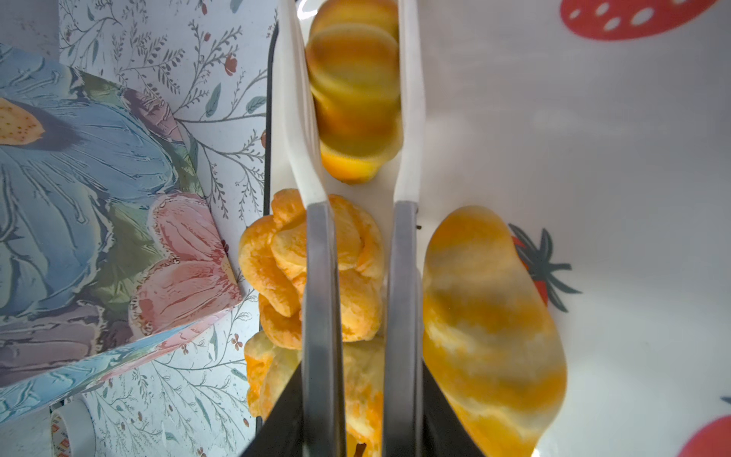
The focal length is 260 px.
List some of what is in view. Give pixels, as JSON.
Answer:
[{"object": "striped roll", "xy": [355, 90]}]

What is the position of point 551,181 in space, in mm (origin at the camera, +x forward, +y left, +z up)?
(120, -89, 18)

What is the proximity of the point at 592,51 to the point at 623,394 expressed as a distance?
0.142m

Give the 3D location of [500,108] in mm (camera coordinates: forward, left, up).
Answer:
(128, -69, 53)

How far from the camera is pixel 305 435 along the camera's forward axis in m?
0.063

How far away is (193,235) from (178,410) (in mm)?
206

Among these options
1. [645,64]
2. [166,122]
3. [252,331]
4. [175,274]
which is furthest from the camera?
[166,122]

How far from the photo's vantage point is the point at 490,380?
104 millimetres

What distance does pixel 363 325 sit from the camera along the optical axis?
0.127 m

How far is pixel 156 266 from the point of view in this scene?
0.181m

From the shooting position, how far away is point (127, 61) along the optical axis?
292mm

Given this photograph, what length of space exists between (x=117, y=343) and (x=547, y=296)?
23.6 centimetres

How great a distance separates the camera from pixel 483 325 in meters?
0.105

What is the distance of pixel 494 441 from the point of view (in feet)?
0.355

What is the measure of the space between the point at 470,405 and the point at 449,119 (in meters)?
0.129

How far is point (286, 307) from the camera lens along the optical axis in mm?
143

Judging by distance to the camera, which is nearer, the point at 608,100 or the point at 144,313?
the point at 608,100

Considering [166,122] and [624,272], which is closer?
[624,272]
